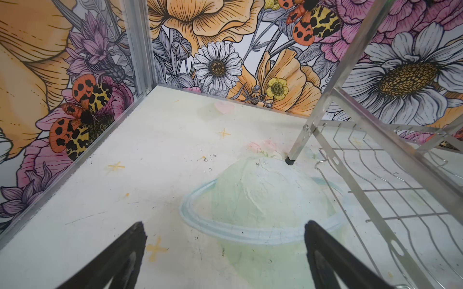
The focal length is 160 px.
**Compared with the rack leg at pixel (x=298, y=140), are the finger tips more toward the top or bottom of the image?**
bottom

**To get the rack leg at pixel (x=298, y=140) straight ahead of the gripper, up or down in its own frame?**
down

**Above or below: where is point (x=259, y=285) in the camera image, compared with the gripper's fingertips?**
below

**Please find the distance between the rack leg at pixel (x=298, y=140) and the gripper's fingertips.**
8.8 in

